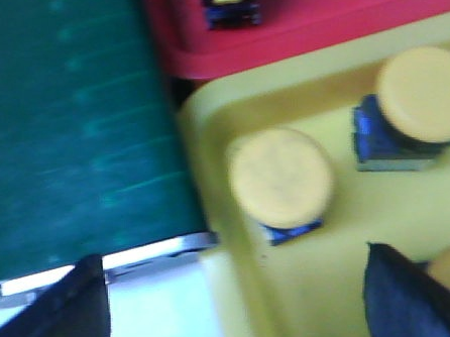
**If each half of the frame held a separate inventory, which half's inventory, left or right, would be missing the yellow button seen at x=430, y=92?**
Left.

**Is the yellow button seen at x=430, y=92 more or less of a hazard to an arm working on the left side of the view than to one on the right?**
Less.

